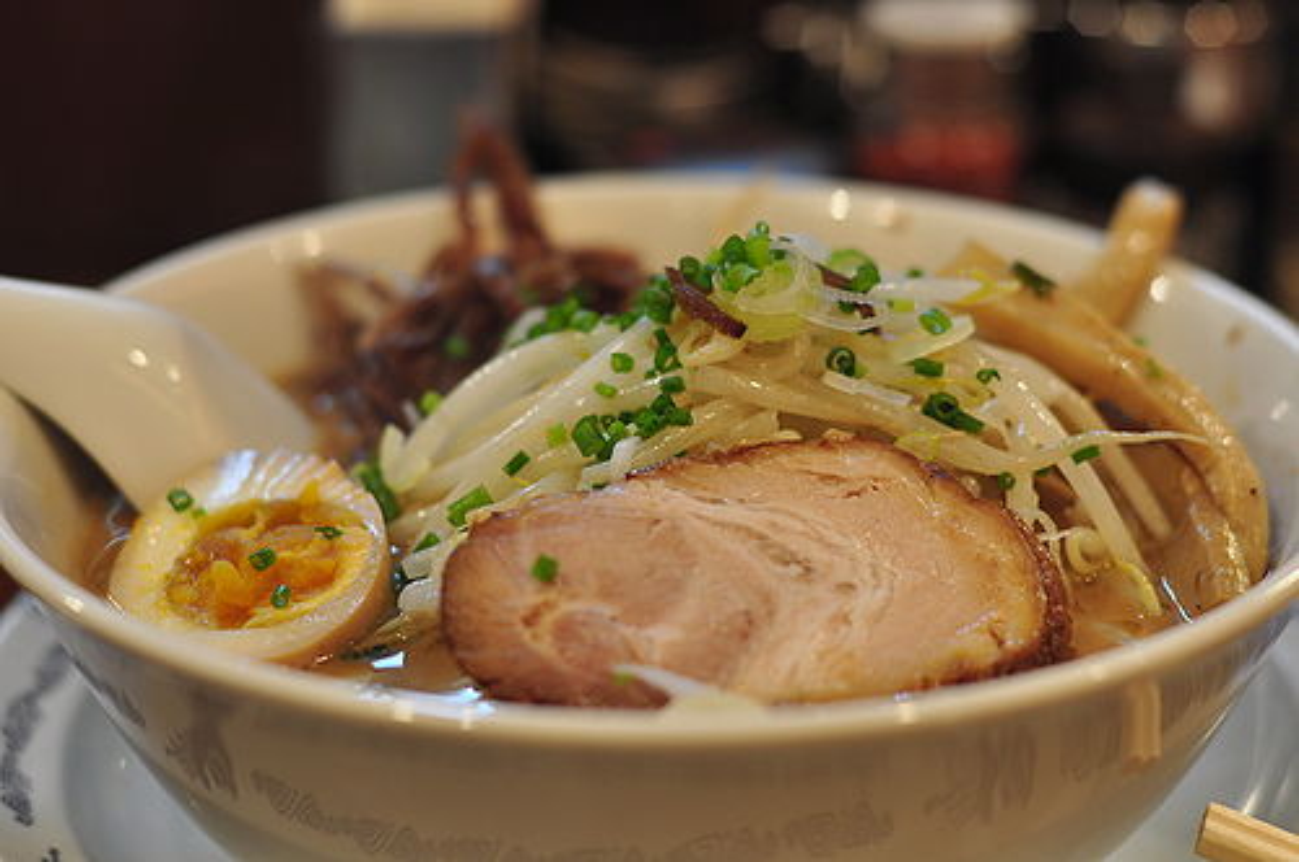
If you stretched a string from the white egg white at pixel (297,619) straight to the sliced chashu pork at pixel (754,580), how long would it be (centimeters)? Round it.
They're about 8 centimeters apart.
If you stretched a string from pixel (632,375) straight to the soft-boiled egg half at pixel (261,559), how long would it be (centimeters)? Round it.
They're about 7 centimeters apart.
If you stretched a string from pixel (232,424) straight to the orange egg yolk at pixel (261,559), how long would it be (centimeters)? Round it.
They're about 7 centimeters apart.
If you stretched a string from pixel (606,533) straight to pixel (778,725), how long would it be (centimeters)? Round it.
They're about 6 centimeters apart.
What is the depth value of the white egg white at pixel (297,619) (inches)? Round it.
Its depth is about 14 inches.
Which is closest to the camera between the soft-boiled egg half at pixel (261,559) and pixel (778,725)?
Pixel (778,725) is nearer the lens.
